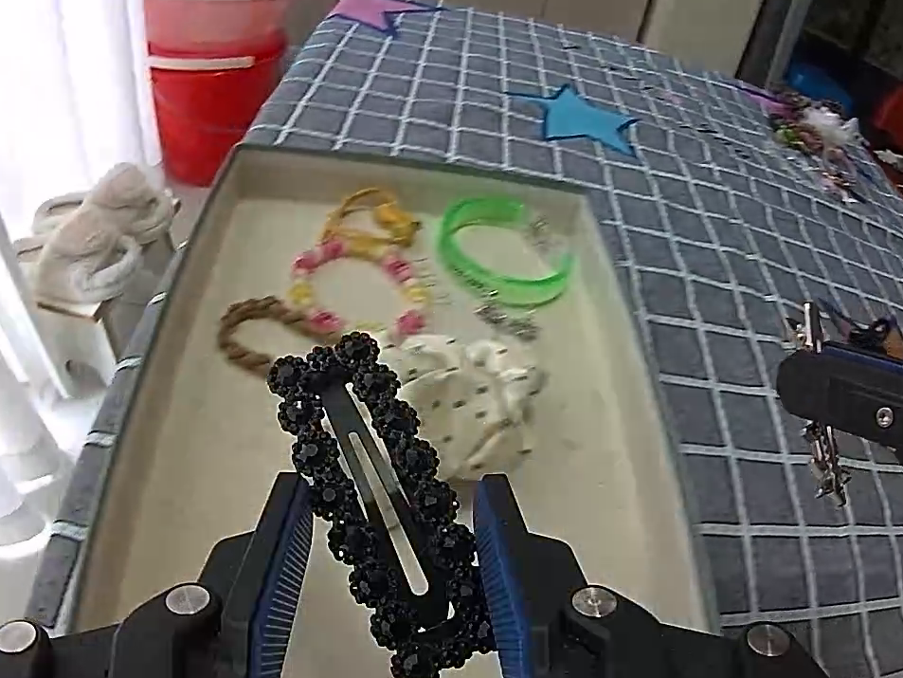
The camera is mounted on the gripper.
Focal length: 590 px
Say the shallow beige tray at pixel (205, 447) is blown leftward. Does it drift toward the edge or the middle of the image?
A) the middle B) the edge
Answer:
B
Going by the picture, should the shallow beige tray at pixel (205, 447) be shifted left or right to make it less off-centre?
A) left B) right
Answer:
B
